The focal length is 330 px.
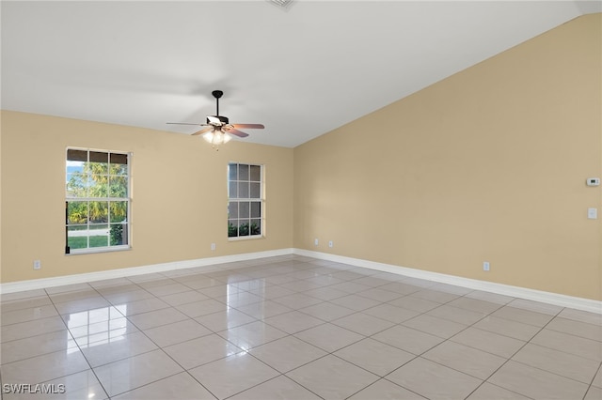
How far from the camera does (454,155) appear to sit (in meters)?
4.88

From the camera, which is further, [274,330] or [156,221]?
[156,221]

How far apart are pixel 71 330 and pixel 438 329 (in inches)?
139

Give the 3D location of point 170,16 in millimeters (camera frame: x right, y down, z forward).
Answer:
(-1172, -1654, 2971)

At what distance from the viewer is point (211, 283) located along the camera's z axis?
194 inches

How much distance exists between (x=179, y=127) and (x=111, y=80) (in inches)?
70.8

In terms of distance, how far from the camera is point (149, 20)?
9.78 feet

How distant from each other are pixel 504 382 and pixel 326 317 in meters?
1.69

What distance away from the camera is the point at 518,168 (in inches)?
168

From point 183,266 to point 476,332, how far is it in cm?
465

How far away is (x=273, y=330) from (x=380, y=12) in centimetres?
333

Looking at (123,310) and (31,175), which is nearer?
(123,310)

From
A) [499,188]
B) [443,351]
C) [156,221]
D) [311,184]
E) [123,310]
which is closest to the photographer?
[443,351]

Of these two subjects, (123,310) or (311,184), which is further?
(311,184)

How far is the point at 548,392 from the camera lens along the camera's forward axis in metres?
2.18

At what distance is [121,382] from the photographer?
7.43 ft

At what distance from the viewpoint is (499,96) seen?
4.41 meters

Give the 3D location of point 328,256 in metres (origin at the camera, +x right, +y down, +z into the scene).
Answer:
(0.57, 1.17, 6.77)

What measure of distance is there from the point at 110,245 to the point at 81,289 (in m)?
1.00

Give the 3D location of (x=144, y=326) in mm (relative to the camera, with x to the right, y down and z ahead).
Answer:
(-1549, 1251, 3266)

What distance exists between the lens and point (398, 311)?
3750 mm

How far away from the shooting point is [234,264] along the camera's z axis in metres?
6.32

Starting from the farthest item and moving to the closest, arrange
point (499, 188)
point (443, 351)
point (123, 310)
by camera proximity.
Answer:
point (499, 188) → point (123, 310) → point (443, 351)
